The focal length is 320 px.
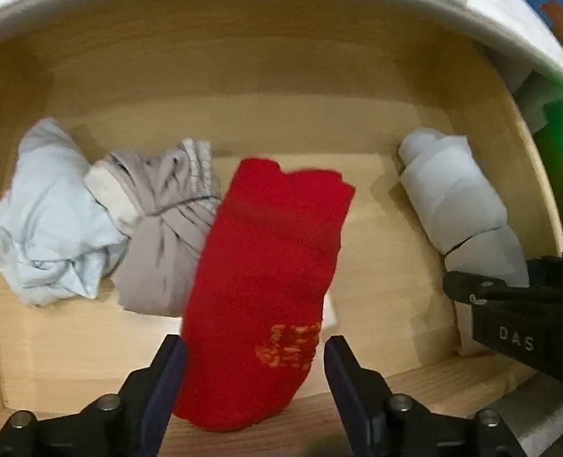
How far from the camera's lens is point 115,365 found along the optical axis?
154mm

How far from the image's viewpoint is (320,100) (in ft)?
0.774

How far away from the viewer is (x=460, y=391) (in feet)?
0.407

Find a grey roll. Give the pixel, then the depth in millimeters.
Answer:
(162,231), 143 millimeters

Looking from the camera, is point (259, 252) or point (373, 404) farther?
point (259, 252)

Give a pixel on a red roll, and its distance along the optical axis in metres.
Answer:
(265,282), 0.123 metres

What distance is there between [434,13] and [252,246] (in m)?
0.133

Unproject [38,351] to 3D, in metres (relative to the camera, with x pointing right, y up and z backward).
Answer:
(-0.153, -0.075, -0.144)

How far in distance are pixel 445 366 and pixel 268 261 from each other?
14.5cm

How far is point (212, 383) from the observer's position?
118 mm

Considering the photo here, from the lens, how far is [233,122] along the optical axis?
0.215m

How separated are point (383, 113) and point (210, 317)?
0.710 ft

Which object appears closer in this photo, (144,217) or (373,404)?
(373,404)

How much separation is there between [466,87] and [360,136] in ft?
0.418

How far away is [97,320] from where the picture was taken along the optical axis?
16.0 cm

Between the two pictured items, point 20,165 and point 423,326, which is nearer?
point 20,165

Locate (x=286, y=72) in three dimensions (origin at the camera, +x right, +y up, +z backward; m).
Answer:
(0.006, 0.129, -0.238)

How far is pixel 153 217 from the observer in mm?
143

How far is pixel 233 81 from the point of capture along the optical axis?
0.226 meters
